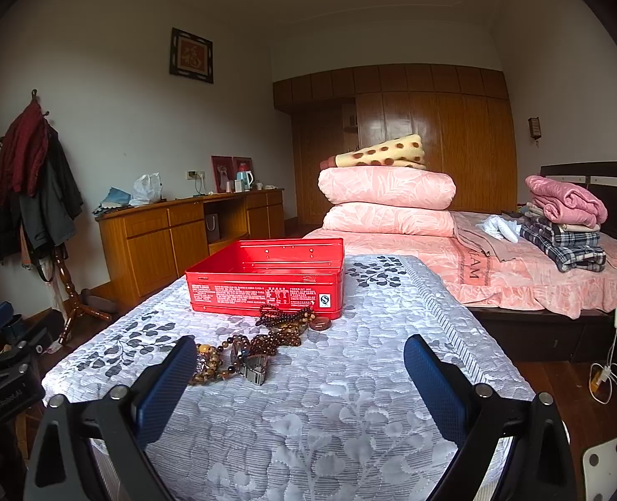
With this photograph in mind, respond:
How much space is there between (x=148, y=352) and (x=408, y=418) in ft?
0.990

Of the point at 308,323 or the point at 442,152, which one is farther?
the point at 442,152

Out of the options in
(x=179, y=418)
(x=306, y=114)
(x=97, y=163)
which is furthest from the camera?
(x=306, y=114)

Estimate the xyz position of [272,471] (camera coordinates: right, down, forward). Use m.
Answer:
(-0.024, 0.151, 0.127)

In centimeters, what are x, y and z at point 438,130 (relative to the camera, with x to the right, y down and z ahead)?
(177.8, -166.5, 292.6)

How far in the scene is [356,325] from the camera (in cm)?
32.3

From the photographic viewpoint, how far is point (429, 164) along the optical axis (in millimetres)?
3099

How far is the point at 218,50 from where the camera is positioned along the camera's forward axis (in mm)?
2413

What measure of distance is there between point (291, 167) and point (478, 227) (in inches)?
147.80

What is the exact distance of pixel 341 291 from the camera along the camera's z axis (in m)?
0.351

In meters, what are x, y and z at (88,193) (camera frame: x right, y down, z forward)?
(-1.646, -0.462, 1.371)

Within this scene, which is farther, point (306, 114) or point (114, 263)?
point (306, 114)

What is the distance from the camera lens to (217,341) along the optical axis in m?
0.301

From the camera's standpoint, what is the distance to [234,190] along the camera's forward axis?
257.8cm

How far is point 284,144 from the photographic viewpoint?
13.532 feet

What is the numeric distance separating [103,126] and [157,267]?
1.284 metres

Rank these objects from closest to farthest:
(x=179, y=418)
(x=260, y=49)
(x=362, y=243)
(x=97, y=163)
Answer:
(x=179, y=418)
(x=362, y=243)
(x=97, y=163)
(x=260, y=49)

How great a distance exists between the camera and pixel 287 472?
12.6 cm

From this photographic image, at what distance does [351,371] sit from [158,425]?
209 millimetres

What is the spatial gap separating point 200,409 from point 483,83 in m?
4.241

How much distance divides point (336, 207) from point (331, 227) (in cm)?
10.6

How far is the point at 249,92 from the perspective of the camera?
3134mm

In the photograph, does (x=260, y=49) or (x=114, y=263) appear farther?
(x=260, y=49)
